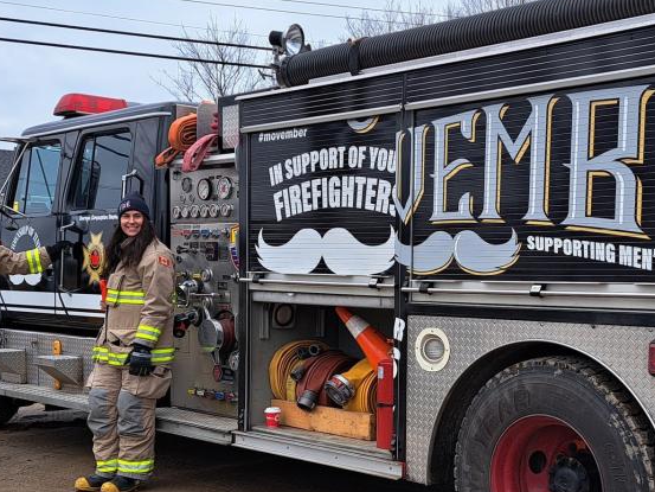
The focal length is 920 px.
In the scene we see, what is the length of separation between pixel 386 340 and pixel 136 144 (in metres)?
2.68

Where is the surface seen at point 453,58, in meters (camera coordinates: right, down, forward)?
(0.63, -0.94, 4.62)

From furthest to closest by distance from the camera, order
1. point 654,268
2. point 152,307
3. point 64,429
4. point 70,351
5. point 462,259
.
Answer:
point 64,429 > point 70,351 > point 152,307 > point 462,259 > point 654,268

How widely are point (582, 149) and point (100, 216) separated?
169 inches

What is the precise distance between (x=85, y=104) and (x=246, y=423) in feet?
12.0

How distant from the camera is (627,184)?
3833 millimetres

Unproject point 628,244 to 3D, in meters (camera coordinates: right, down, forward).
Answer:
(1.28, -0.01, 3.82)

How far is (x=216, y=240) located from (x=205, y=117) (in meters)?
0.90

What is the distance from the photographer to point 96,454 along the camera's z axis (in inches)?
252

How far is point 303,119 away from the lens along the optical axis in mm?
5531

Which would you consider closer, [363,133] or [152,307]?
[363,133]

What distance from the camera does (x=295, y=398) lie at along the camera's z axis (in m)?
5.88

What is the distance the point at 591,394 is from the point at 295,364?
2.45 meters

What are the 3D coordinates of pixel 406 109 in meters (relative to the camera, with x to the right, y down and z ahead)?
(0.42, -0.72, 4.86)

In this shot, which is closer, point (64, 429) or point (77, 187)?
point (77, 187)

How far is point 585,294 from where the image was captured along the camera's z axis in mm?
3957

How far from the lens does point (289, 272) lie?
5.62 metres

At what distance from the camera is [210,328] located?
20.3ft

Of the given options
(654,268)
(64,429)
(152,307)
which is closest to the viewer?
(654,268)

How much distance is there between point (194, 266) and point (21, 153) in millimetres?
2534

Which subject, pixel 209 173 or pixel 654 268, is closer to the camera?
pixel 654 268

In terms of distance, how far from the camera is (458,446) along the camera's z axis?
448 cm

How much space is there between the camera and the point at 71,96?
815cm
